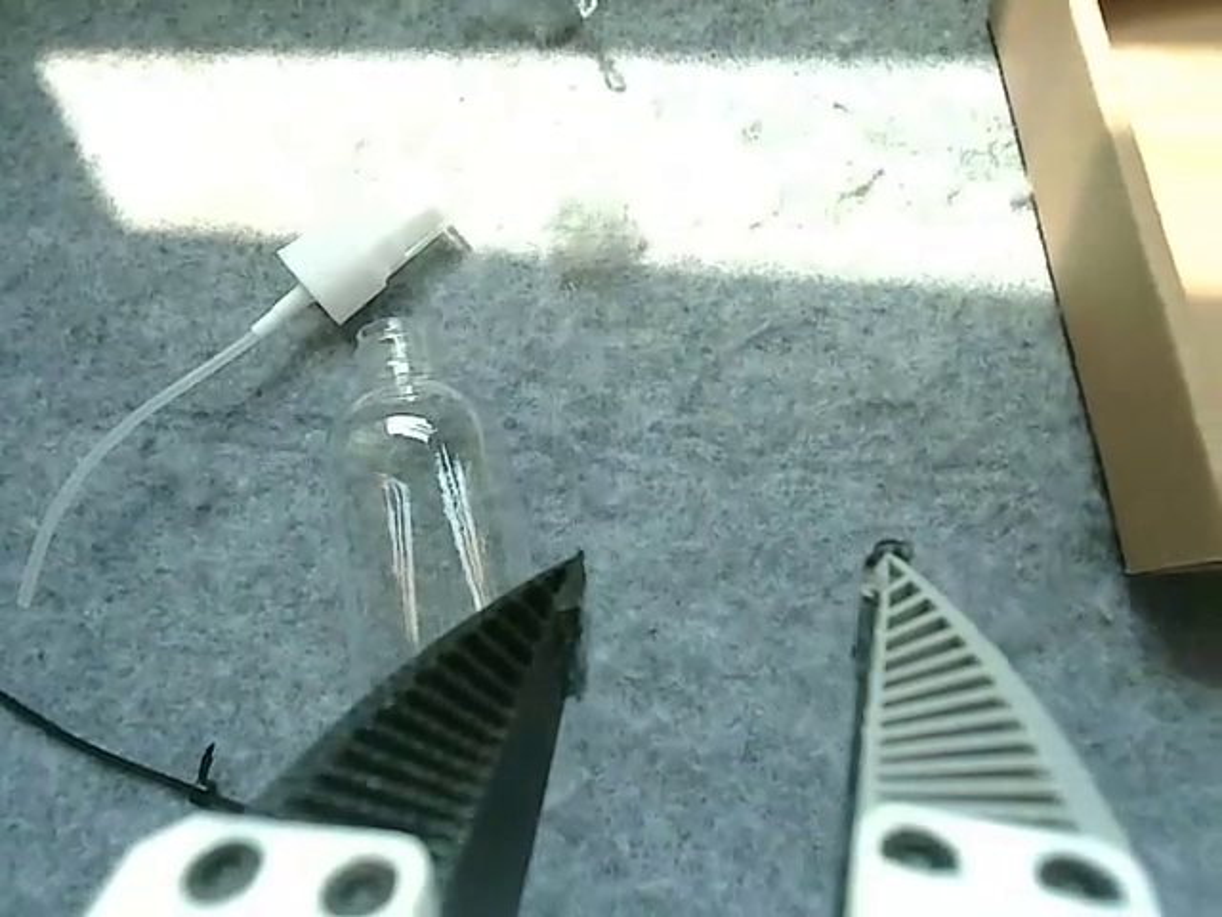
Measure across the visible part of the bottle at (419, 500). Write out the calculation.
Physical size ≈ 4.4 cm
Opposite edges: (337, 510), (508, 491)
Apparent size = sqrt((508 - 337)^2 + (510 - 491)^2) = 172 px
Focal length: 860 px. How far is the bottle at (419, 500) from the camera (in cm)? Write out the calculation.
Depth = focal length * physical size / apparent size = 860 * 4.4 / 172 = 22.0 cm
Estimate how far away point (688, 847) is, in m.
0.192
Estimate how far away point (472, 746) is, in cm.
9.5
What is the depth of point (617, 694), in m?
0.201
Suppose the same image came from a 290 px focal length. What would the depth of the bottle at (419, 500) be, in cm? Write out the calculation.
Depth = focal length * physical size / apparent size = 290 * 4.4 / 172 = 7.4 cm
